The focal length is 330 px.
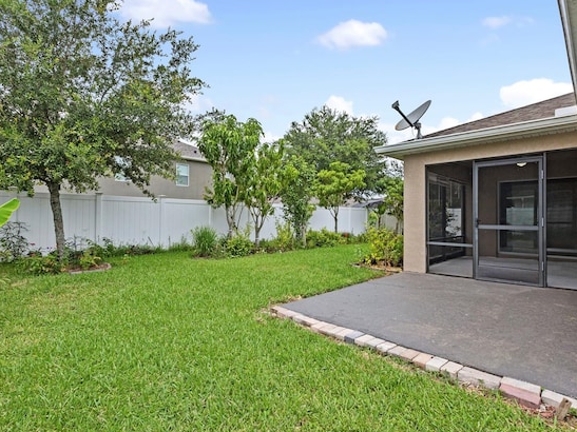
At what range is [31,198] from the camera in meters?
8.07

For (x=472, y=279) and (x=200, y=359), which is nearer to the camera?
(x=200, y=359)

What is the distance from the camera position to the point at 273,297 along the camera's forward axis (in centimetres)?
512

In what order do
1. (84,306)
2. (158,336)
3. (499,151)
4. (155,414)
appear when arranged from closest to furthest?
(155,414), (158,336), (84,306), (499,151)

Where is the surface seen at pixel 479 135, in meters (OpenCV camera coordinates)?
(3.52, -1.49, 6.14)

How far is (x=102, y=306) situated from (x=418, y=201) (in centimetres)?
637

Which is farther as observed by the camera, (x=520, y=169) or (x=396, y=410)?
(x=520, y=169)

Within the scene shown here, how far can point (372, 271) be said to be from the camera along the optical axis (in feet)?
24.3

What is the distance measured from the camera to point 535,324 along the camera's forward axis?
12.9 ft

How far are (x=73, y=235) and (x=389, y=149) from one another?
8409 mm

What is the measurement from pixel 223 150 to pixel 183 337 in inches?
292

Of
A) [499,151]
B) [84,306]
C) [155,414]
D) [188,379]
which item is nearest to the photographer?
[155,414]

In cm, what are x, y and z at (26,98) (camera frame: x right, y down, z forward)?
(-495, -222, 616)

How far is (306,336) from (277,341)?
346 millimetres

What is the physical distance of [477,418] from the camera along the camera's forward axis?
7.32 feet

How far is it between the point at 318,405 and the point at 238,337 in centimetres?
141

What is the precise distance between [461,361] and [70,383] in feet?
10.9

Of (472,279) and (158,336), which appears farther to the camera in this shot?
(472,279)

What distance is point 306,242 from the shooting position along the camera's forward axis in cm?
1253

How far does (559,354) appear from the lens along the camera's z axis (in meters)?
3.09

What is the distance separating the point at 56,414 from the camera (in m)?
2.26

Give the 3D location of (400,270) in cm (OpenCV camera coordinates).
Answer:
(256, 125, 760)

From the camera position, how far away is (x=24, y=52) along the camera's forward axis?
20.7ft
